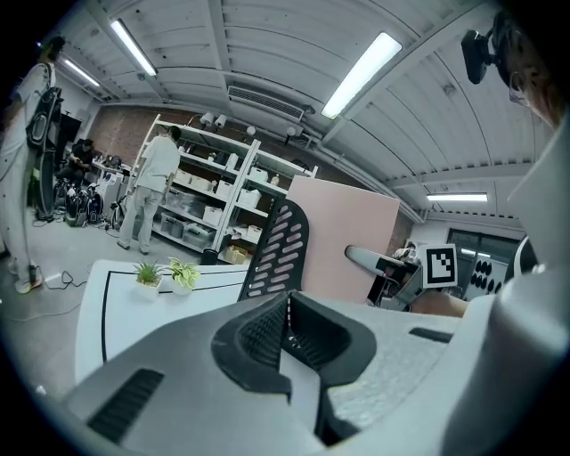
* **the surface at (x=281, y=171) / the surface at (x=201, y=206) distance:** 1.55 meters.
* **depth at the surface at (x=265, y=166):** 2.47 meters.
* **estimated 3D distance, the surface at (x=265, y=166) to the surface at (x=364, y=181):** 2.19 meters.
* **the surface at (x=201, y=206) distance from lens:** 1.90 meters.
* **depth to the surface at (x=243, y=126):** 2.40 meters.
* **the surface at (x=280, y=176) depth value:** 2.63 meters.
